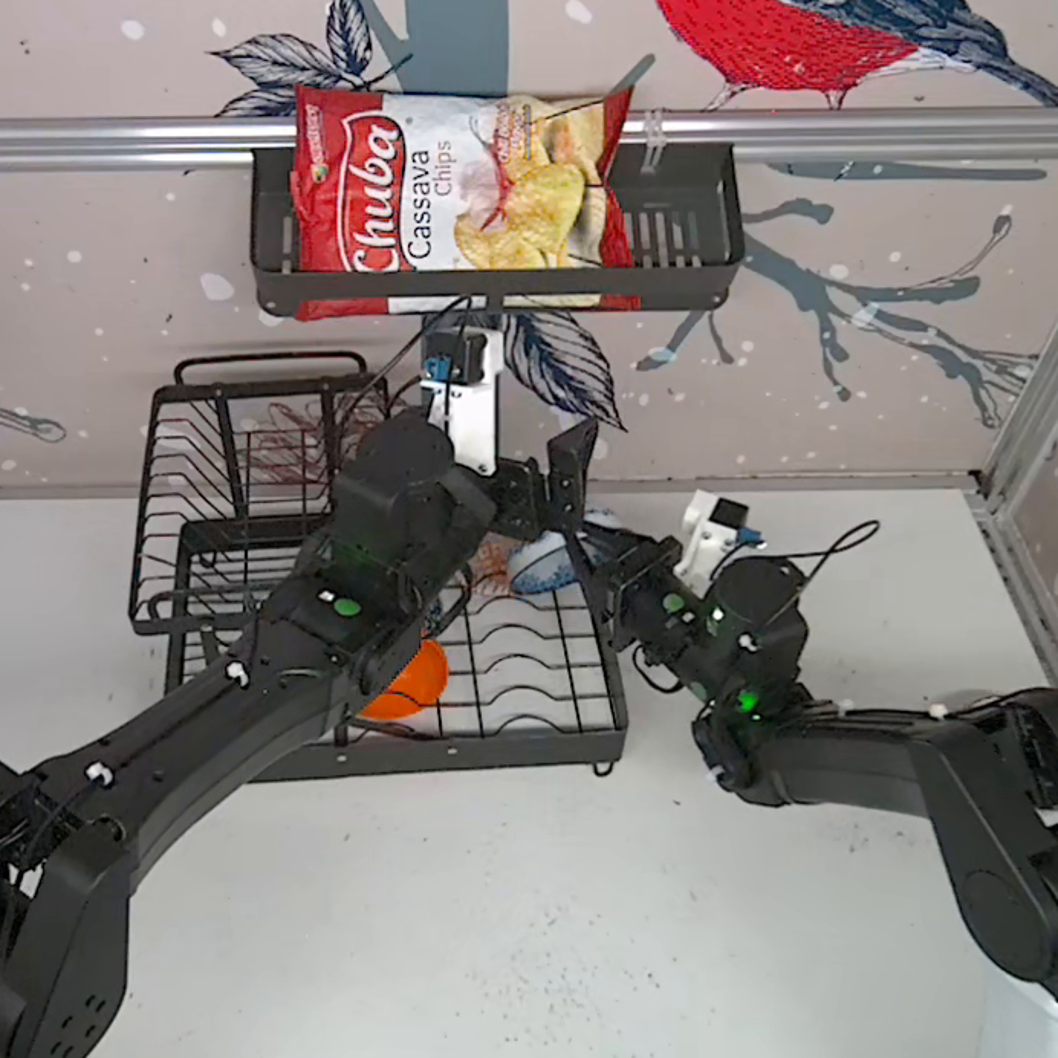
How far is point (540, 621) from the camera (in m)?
1.10
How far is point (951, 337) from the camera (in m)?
1.16
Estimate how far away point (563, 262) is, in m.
0.91
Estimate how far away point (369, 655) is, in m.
0.64
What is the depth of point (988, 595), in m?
1.16
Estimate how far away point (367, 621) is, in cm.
64.9
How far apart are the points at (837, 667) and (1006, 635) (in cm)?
19.6
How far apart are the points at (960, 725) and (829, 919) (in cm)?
40.8
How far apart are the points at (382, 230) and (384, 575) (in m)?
0.39
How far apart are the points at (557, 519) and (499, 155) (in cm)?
32.5
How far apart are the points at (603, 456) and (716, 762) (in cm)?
55.1
